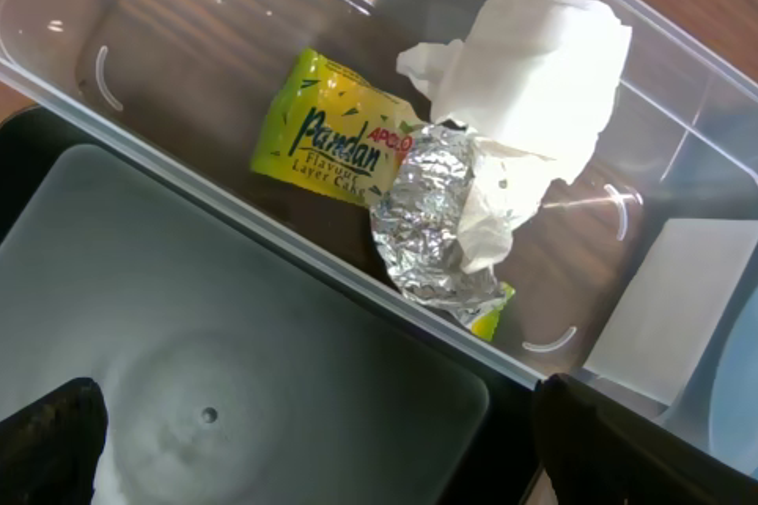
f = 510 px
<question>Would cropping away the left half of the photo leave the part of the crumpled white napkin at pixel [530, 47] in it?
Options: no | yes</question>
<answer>yes</answer>
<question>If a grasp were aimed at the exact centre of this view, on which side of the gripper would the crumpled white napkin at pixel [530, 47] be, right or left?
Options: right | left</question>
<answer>right</answer>
